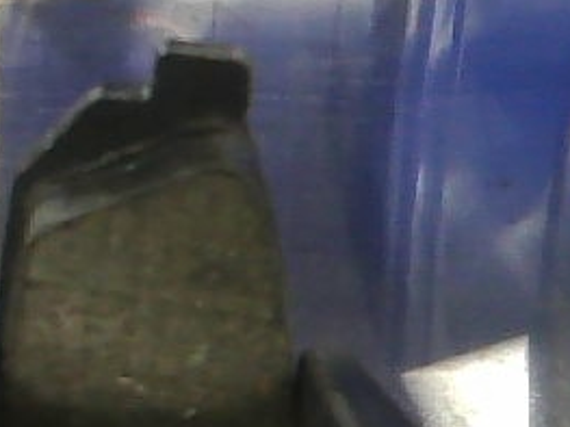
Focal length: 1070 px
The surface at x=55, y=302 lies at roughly 11 cm from the camera.
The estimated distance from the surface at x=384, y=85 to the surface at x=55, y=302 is 44 cm.
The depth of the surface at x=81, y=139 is 12 cm.
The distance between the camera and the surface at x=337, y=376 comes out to 11 cm.
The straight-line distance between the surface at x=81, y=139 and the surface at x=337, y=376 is 4 cm.
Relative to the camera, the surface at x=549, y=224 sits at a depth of 48 cm.
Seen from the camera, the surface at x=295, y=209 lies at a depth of 46 cm.
